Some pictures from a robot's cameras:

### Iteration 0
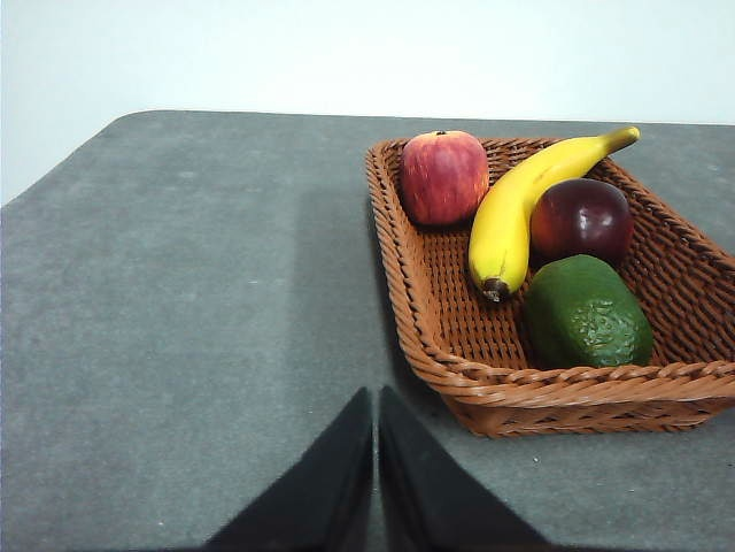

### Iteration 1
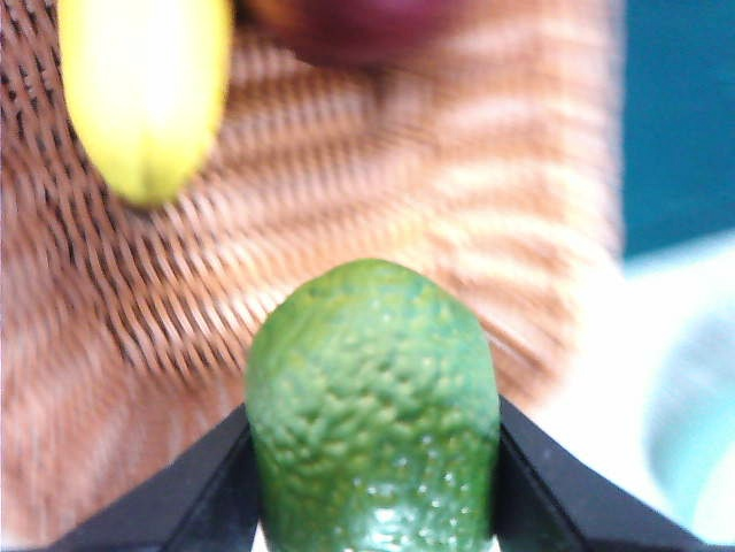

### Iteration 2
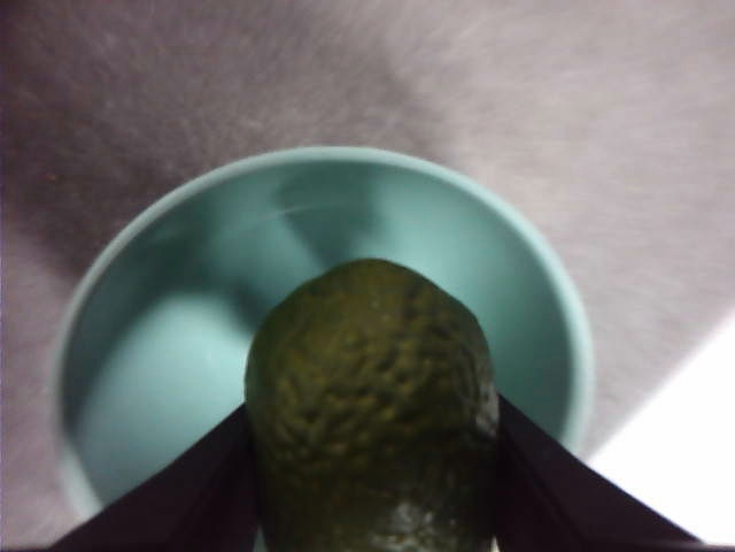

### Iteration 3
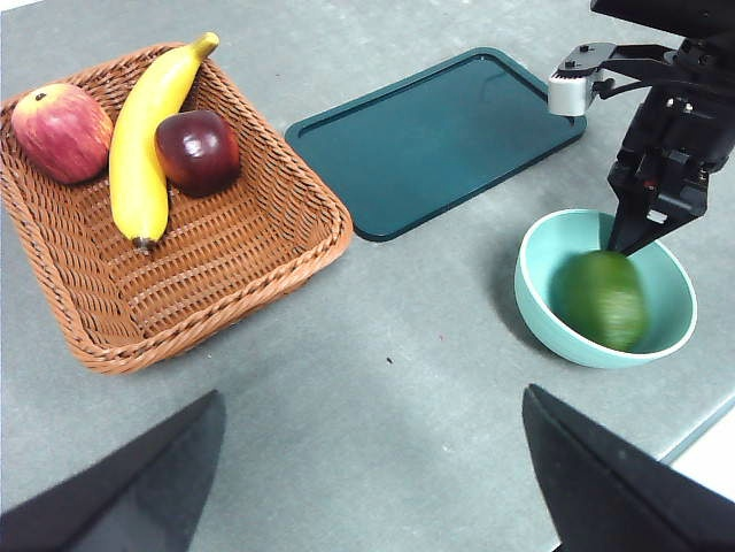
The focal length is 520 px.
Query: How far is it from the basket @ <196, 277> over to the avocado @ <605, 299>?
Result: 30 centimetres
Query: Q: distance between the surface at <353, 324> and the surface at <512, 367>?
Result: 12 centimetres
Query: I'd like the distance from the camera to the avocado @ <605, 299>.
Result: 35 centimetres
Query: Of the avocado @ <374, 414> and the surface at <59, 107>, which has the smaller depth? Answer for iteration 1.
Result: the avocado @ <374, 414>
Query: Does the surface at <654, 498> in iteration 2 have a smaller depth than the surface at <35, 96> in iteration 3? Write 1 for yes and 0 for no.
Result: 1
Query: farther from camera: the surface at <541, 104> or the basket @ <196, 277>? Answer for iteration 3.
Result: the surface at <541, 104>
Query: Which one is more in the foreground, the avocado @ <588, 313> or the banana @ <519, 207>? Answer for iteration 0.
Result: the avocado
